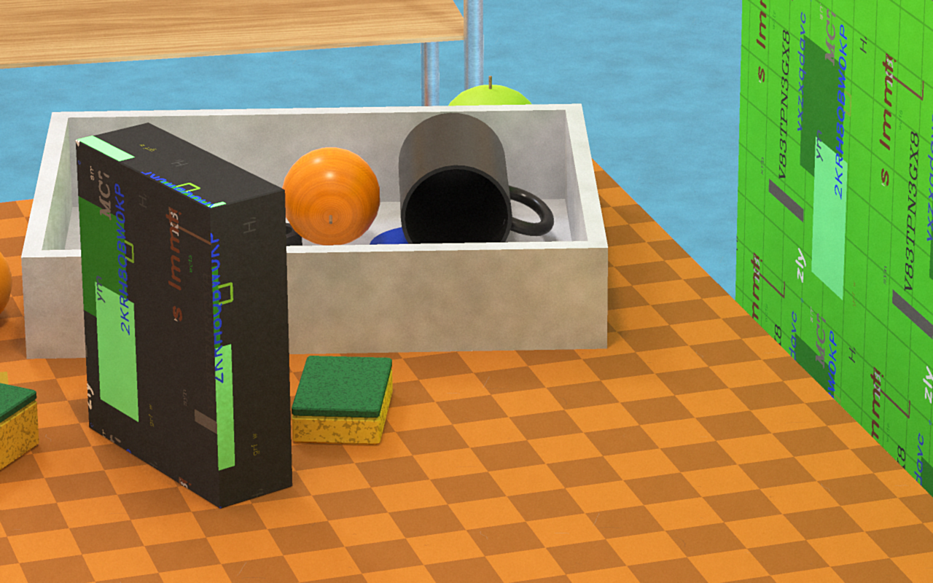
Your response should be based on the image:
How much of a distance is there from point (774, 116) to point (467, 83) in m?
1.031

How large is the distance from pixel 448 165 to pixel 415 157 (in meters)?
0.055

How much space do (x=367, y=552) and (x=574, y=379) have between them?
297 mm

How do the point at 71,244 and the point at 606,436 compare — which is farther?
the point at 71,244

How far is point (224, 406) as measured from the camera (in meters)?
2.326

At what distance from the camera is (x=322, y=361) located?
2.503 metres

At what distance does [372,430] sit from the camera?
2.432 m

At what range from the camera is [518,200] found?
2777 millimetres

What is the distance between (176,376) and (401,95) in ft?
10.523

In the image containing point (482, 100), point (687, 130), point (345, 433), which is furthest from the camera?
point (687, 130)

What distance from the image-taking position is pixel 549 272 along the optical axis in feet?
8.410

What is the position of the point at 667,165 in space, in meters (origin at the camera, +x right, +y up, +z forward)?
(0.282, 0.178, 5.258)

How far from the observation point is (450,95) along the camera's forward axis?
18.177 feet

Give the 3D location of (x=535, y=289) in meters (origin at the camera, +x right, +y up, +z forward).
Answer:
(0.047, 0.001, 2.568)

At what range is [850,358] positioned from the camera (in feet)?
9.398

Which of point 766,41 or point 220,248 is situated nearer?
point 220,248

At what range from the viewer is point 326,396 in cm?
244.9
